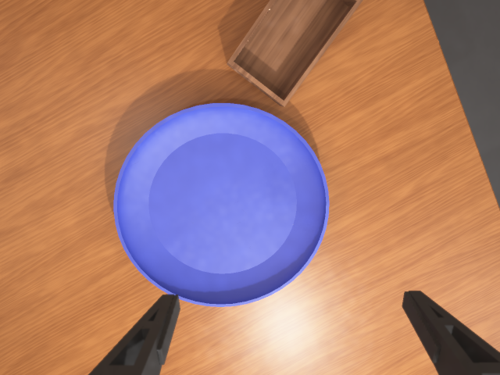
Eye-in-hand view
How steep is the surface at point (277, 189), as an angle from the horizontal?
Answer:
0°.
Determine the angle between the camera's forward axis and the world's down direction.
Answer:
16°.
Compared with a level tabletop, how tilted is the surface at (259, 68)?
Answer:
0°.
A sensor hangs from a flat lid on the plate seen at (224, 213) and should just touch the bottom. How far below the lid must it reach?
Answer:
1.6 centimetres.
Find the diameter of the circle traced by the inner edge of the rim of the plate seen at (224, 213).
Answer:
17.6 centimetres.
